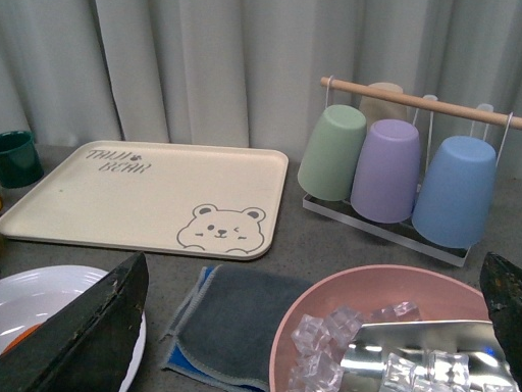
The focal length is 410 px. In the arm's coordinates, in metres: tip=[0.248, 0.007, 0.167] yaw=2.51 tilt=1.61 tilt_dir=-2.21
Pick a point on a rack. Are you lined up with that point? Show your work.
Rack: pixel (425, 104)
Going straight down, the gripper lands: below the image
Error right in the image ≈ 0.176 m
Error up in the image ≈ 0.398 m
Image right, in the arm's axes = (cos(yaw), sin(yaw)) = (cos(2.51), sin(2.51)) = (-0.807, 0.590)
Image up, in the arm's axes = (-sin(yaw), cos(yaw)) = (-0.590, -0.807)
Move = error right * image right + error up * image up = 0.176 * (-0.807, 0.590) + 0.398 * (-0.590, -0.807) = (-0.377, -0.217) m
New position = tip + move = (0.248, 0.007) + (-0.377, -0.217) = (-0.129, -0.210) m
Distance to move = sqrt((-0.377)^2 + (-0.217)^2) = 0.435 m
Lined up (within 0.02 m)? 0.435 >= 0.02, so no
